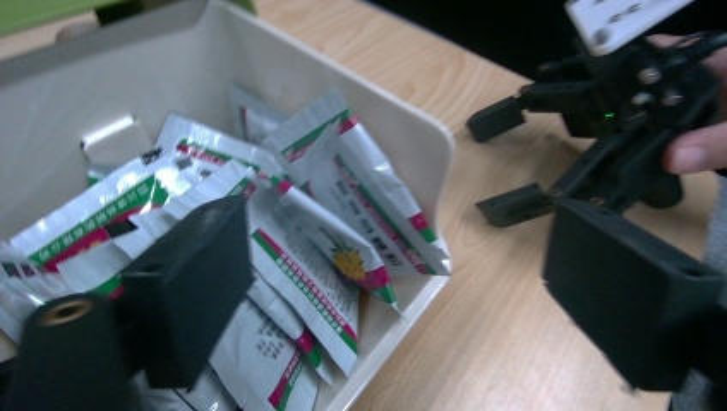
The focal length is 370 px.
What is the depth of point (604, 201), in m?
0.196
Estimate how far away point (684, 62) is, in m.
0.179
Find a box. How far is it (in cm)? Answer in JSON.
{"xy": [160, 64], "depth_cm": 16.6}
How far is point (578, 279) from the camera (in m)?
0.082
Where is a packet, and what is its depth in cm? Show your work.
Position in the image: (340, 166)
Edge pixels: (298, 113), (412, 271)
Span in pixels = sqrt((412 - 298)^2 + (271 - 113)^2) = 195 px
Physical span: about 8.0 cm
Distance = focal length * physical span / span in pixels = 370 * 8.0 / 195 = 15.2 cm
